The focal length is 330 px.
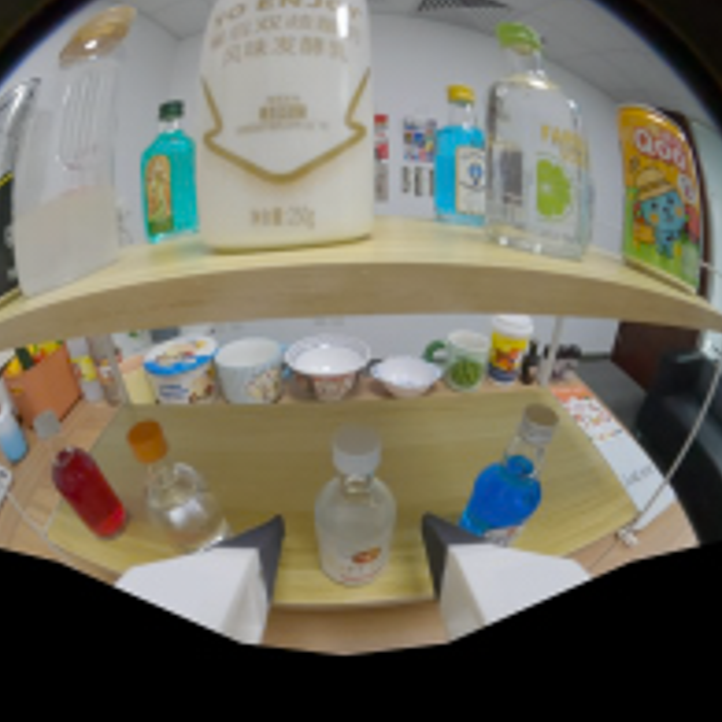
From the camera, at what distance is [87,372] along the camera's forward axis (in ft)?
1.647

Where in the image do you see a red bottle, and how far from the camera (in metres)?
(90,494), 0.132 metres

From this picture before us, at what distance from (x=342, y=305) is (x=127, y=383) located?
60.9 centimetres

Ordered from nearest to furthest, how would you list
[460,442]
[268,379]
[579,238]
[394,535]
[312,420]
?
[579,238]
[394,535]
[460,442]
[312,420]
[268,379]

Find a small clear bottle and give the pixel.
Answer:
[353,520]

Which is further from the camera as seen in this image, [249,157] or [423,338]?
[423,338]

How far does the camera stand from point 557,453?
9.32 inches

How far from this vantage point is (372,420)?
0.934 ft

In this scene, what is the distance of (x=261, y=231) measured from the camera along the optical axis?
0.219ft

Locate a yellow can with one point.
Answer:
[660, 194]

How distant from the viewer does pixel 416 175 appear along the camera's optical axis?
1.632 metres

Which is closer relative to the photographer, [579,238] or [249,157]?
[249,157]

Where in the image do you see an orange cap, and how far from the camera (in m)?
[146,442], 0.112 m

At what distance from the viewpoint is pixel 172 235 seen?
6.30 inches

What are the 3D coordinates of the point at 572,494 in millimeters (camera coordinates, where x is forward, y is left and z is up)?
(195, -165, -102)

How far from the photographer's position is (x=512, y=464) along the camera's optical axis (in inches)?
5.45

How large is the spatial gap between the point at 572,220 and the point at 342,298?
0.249 ft

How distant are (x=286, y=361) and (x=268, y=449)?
31.3 centimetres

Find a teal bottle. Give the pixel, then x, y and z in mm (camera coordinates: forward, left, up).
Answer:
(168, 175), at (144, 113, 112)

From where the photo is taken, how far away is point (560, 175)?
0.227 feet

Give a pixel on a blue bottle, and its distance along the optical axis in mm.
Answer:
[460,157], 151 mm

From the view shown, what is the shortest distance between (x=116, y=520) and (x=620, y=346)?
3261mm

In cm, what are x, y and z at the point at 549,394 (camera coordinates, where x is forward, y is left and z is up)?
(31.8, -21.3, -3.7)
